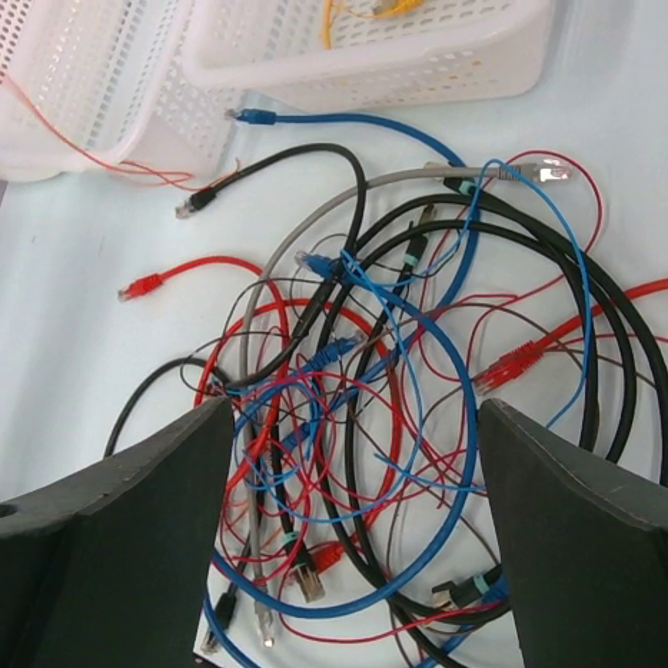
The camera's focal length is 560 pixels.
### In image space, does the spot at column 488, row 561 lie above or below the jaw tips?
below

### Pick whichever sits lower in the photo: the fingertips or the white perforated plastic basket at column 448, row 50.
the fingertips

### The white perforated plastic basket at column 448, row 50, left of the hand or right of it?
right

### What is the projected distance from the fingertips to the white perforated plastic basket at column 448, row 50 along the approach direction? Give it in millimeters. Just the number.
210

